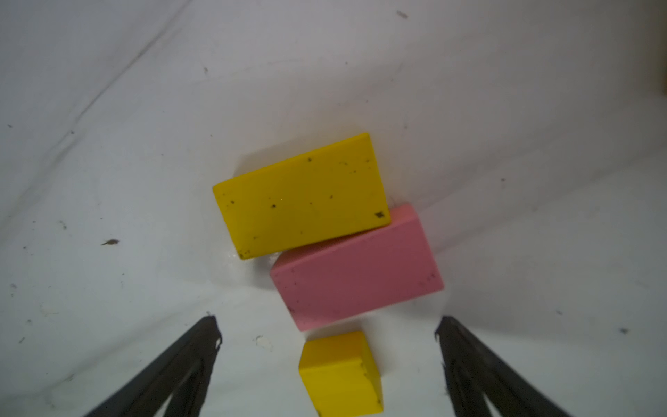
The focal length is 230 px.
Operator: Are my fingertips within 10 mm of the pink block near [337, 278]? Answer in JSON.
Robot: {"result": false}
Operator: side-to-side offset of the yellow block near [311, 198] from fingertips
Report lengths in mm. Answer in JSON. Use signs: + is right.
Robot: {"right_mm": -6}
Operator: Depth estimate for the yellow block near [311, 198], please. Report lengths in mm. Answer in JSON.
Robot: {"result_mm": 83}
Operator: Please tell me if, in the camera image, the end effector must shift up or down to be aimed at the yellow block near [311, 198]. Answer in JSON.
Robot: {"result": "up"}
